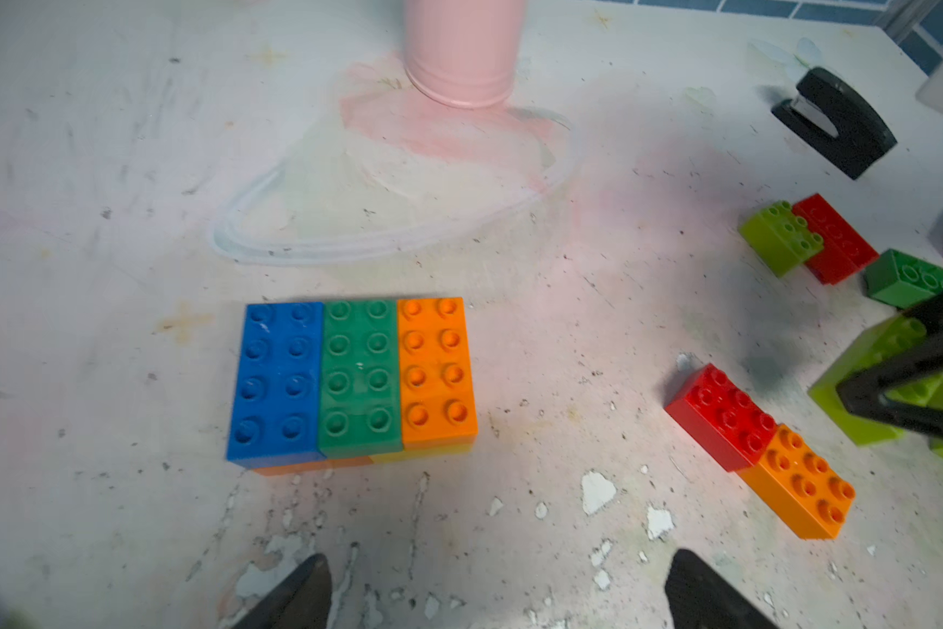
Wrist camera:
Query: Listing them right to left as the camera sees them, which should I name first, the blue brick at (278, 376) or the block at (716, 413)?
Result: the block
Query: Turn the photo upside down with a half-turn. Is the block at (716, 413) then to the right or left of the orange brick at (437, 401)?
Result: left
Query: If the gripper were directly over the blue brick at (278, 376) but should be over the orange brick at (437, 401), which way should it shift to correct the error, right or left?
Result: right
